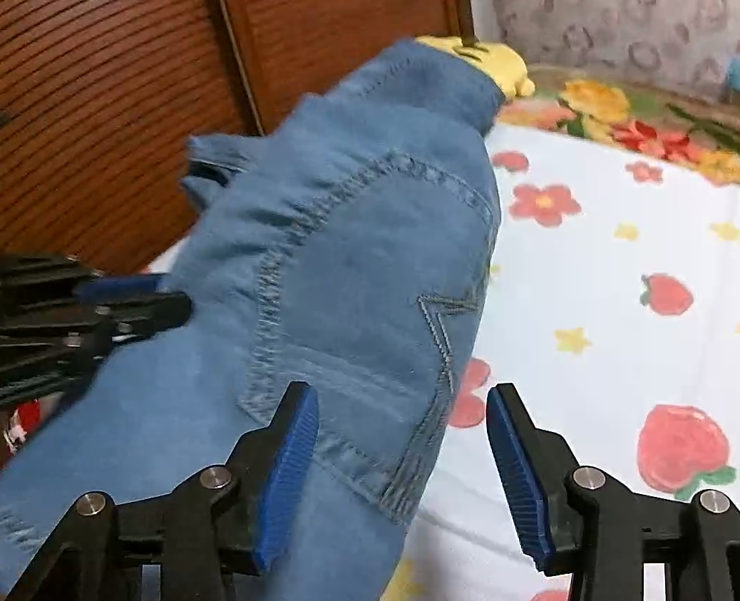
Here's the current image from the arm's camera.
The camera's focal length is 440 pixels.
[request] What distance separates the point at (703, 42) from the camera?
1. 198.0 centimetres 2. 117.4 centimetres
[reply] 2
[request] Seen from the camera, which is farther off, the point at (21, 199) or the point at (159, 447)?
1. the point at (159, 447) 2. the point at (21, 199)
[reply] 2
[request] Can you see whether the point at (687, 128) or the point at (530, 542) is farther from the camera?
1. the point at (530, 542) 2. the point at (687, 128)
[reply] 2
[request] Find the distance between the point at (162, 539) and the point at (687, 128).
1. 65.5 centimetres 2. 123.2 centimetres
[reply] 2
